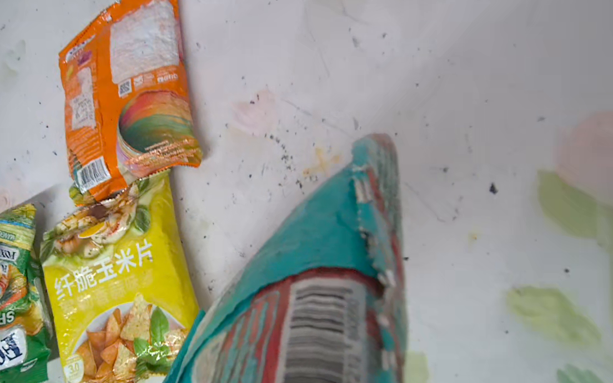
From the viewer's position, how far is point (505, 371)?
0.730 ft

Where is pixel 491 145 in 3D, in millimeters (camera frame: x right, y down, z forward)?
(100, -22, 251)

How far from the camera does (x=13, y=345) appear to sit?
0.829 ft

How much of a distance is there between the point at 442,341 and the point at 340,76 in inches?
6.69

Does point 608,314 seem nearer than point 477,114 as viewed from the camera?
Yes

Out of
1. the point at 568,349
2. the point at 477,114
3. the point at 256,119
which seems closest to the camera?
the point at 568,349

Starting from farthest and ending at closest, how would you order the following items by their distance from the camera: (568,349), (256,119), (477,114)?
(256,119) → (477,114) → (568,349)

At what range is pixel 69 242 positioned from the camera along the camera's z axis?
25.2cm

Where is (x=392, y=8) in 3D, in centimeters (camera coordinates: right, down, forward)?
(5.0, -10.9, 28.3)

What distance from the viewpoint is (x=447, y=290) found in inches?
9.30

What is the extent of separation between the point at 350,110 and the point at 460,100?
0.062 metres

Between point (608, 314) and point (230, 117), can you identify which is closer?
point (608, 314)

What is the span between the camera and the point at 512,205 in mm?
242

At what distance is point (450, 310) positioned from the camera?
9.19 inches

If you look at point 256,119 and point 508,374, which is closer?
point 508,374

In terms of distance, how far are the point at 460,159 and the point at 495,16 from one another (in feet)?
0.267

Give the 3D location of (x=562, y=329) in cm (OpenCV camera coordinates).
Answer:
(12.8, 6.9, 22.4)

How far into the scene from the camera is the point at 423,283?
23.9 centimetres

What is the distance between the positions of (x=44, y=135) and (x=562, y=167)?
1.313 ft

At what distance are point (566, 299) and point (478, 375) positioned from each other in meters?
0.056

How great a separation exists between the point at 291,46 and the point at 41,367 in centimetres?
30.1

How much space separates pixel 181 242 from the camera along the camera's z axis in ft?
0.900

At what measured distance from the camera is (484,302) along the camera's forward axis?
23.2cm
